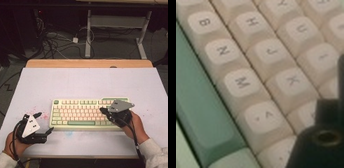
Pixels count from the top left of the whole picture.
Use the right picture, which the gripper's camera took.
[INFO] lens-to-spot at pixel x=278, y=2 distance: 18.5 centimeters
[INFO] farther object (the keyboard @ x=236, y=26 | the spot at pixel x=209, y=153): The keyboard @ x=236, y=26
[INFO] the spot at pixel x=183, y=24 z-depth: 18.3 centimeters
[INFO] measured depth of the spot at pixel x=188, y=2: 18.4 centimeters
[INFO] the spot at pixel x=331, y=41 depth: 17.4 centimeters
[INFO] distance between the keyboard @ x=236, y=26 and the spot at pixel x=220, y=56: 2.0 centimeters
